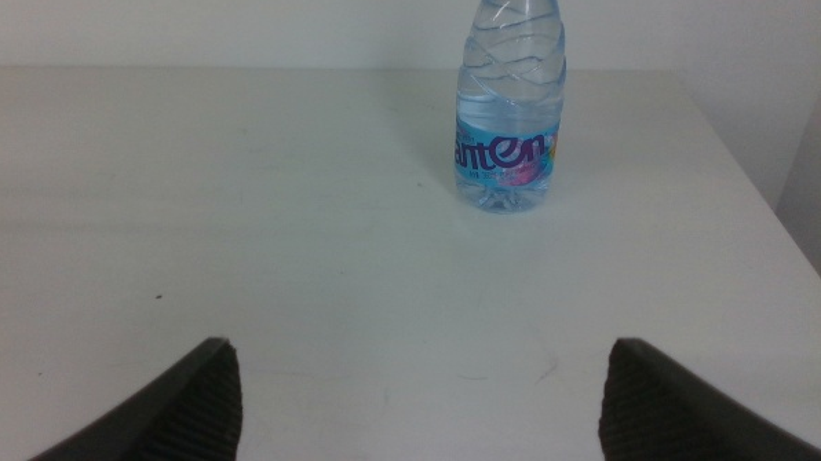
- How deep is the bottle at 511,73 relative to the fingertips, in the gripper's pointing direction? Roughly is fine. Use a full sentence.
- Along the gripper's pointing direction, the bottle at 511,73 lies ahead of the fingertips by 26cm.
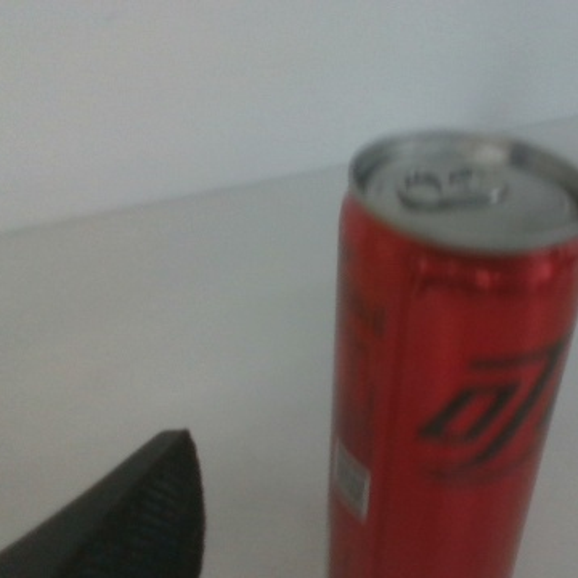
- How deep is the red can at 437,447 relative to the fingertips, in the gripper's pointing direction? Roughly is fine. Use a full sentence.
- Along the gripper's pointing direction, the red can at 437,447 lies ahead of the fingertips by 6cm.
